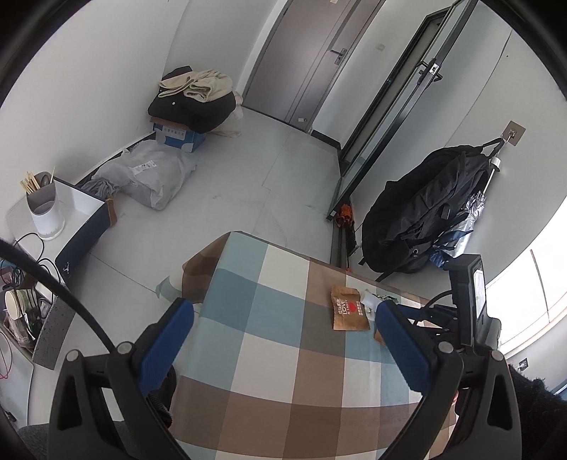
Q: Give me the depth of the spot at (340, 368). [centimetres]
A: 22.0 centimeters
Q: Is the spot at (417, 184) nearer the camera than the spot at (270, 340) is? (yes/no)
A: no
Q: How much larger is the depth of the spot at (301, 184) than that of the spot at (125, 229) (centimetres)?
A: 70.7 centimeters
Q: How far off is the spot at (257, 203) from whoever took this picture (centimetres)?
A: 105.6 centimeters
